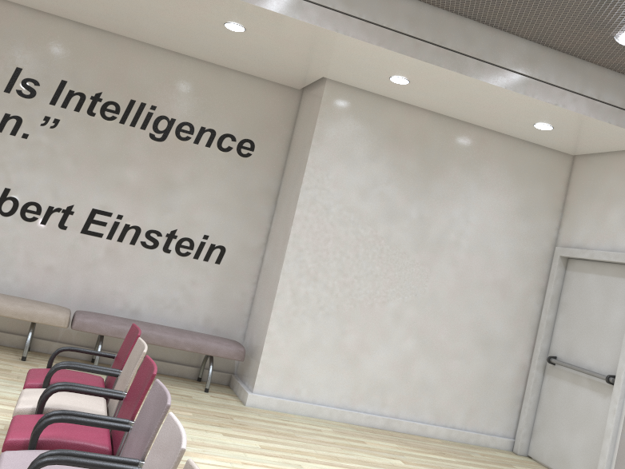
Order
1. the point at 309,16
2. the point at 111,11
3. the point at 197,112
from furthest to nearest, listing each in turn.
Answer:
the point at 197,112 → the point at 111,11 → the point at 309,16

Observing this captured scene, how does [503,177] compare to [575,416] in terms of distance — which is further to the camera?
[503,177]

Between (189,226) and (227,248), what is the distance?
0.50 metres

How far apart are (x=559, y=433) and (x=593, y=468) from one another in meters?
0.60

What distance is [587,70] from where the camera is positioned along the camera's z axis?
21.8 feet

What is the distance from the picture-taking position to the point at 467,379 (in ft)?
26.7

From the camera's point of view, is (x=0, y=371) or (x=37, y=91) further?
(x=37, y=91)

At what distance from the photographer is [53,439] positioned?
3.38 metres

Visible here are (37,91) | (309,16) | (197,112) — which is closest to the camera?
(309,16)

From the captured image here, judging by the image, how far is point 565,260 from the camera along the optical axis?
826 cm

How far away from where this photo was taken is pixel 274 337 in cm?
741

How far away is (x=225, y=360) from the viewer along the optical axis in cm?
813

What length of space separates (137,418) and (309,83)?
205 inches

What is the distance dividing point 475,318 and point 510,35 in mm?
3255

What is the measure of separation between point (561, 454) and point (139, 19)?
6245mm

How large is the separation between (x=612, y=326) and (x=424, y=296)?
1918 millimetres

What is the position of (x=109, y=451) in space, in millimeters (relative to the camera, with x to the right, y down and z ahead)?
(-988, 1054, 3456)

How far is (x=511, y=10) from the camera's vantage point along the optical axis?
5.89m

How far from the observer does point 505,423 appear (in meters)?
8.31

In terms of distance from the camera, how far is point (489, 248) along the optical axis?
816 centimetres

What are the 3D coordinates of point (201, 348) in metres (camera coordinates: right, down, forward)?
(-1.17, 1.20, 7.45)

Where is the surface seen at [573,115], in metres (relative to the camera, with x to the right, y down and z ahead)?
(2.47, -1.13, 6.75)

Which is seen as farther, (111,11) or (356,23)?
(111,11)
